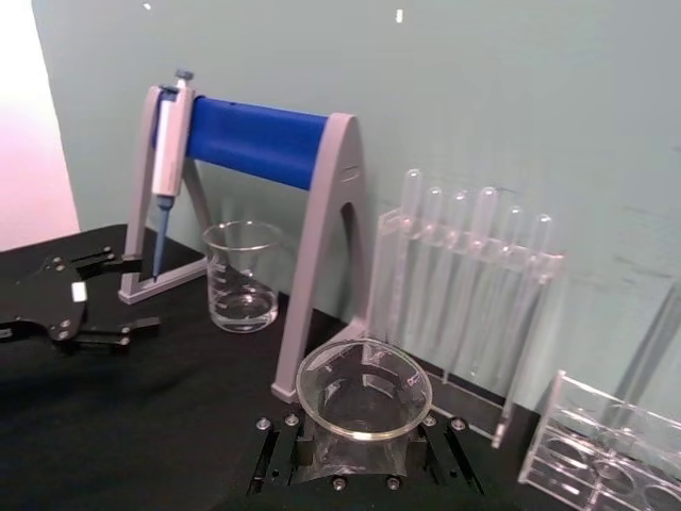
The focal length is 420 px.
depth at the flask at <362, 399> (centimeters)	16
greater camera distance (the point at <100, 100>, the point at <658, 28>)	point at <100, 100>
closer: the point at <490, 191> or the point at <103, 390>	point at <490, 191>
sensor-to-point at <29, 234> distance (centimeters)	92
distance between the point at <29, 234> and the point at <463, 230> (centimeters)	96
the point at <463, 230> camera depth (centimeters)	36
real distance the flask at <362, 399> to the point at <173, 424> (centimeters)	29
